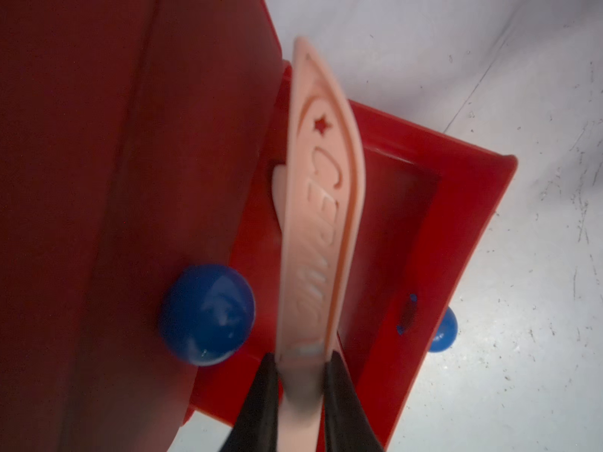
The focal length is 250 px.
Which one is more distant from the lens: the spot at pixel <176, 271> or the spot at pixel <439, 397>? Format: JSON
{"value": "spot at pixel <439, 397>"}
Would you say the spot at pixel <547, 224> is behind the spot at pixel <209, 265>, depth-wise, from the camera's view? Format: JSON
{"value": true}
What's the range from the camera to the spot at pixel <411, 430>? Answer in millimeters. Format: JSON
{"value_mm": 199}
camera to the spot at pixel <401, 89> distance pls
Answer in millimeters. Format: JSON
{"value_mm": 175}
